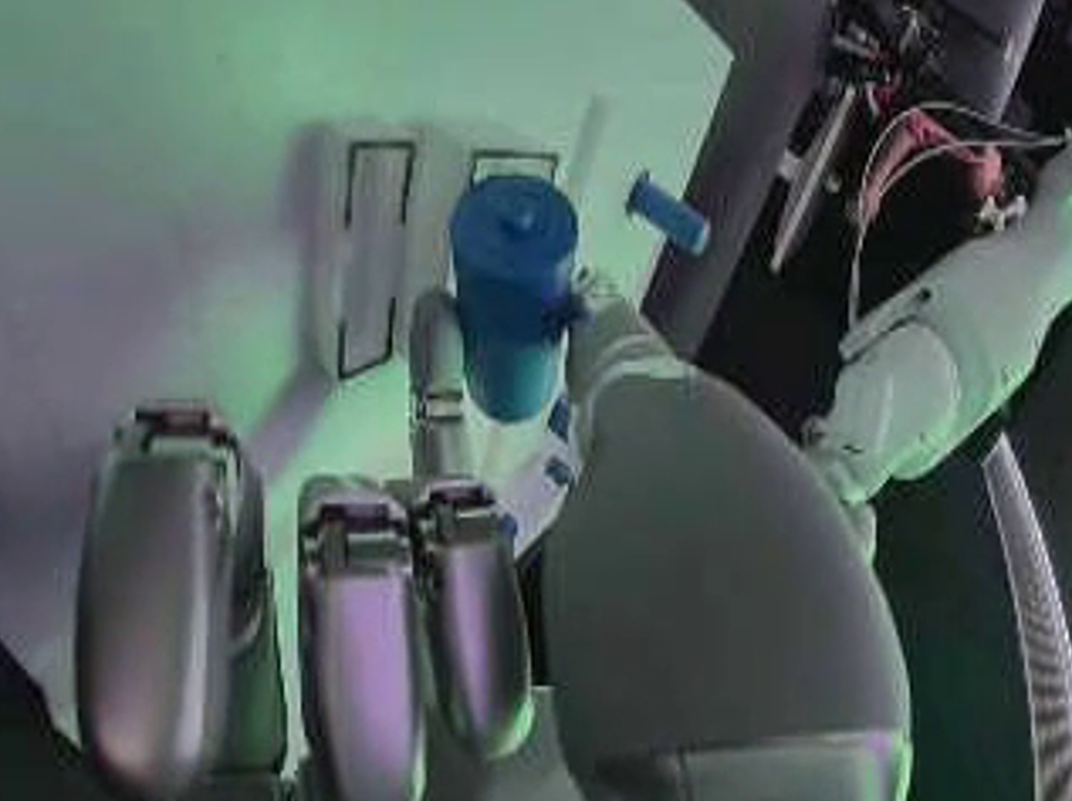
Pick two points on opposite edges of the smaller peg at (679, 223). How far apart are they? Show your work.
Actual size ≈ 4.4 cm
Opposite edges: (630, 187), (706, 244)
Size in the image = sqrt((706 - 630)^2 + (244 - 187)^2) = 95 px
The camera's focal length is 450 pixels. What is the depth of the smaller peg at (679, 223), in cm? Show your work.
Depth = focal length * actual size / size in the image = 450 * 4.4 / 95 = 20.8 cm
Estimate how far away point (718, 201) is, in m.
0.388
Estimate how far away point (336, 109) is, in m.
0.091
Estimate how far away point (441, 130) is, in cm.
11.8
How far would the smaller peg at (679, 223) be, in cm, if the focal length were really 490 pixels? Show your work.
Depth = focal length * actual size / size in the image = 490 * 4.4 / 95 = 22.7 cm
